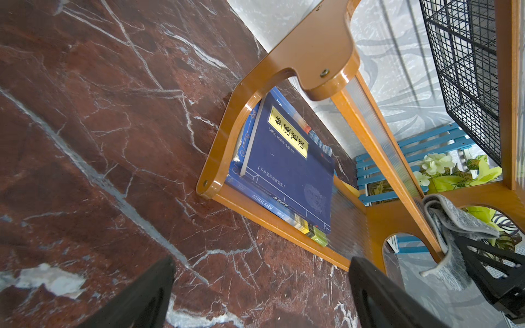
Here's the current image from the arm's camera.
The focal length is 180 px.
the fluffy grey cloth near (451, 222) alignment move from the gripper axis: Right by 33.8 cm, then down by 14.7 cm.
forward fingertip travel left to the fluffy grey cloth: 18.4 cm.
